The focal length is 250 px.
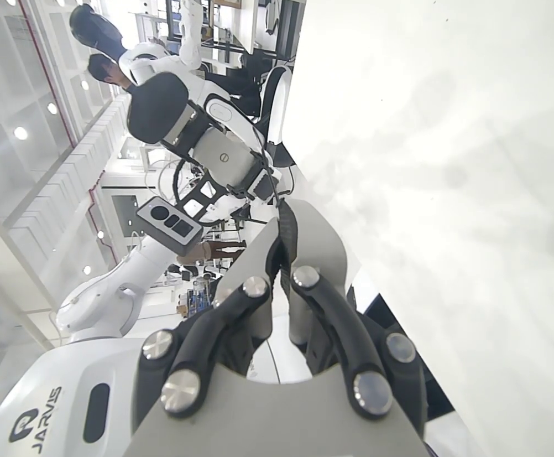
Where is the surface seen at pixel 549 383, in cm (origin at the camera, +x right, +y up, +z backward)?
(18.1, -10.2, -15.2)

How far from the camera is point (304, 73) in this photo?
1.548 feet

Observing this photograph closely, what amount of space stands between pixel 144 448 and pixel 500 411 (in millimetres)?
258

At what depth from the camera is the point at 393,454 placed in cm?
5.1

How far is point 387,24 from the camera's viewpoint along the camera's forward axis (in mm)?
257

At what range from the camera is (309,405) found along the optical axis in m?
0.059

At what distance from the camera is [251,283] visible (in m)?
0.086

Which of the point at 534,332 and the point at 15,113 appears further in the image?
the point at 15,113

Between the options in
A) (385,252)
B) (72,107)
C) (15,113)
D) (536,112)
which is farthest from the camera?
(72,107)

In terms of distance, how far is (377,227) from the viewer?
0.315m

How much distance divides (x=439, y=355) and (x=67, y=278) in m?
5.674

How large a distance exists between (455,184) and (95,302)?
640 mm

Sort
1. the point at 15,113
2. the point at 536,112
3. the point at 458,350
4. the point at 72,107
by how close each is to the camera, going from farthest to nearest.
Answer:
the point at 72,107, the point at 15,113, the point at 458,350, the point at 536,112

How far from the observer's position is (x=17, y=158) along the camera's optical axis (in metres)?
3.849

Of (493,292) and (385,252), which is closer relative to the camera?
(493,292)

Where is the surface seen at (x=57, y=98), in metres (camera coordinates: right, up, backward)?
(-3.569, 2.148, -4.259)

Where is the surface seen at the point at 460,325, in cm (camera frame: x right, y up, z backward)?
(16.6, -8.7, -21.2)

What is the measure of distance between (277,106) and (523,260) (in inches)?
63.17

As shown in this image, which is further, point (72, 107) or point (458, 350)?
point (72, 107)

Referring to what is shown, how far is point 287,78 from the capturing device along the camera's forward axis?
141.9 centimetres

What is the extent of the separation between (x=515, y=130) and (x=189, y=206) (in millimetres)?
319

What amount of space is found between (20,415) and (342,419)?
0.512m

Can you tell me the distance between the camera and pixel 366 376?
5.9 cm
